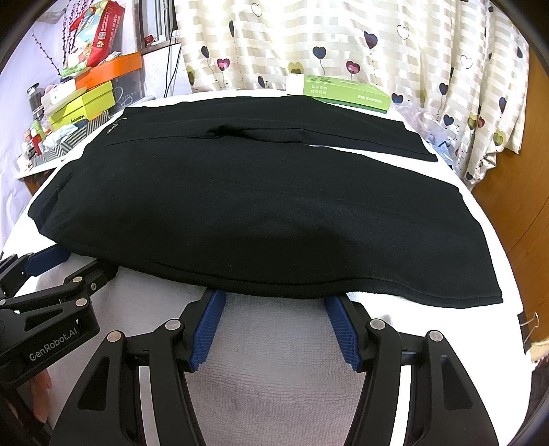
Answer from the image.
**What's the depth to point (374, 165)? Roughly is fine.**
20cm

**Distance of point (137, 140) from the lens? Roughly is fine.**
24cm

**What is the distance between the camera and point (248, 321)? Roughly is fine.**
11cm

**Can you tell how far point (355, 157) is from the camera? Roughly is fine.**
21cm

**Estimate the distance between the camera and point (311, 265). Roughly is fine.**
12cm

**Farther one, point (246, 226) or point (241, 338)?**
point (246, 226)

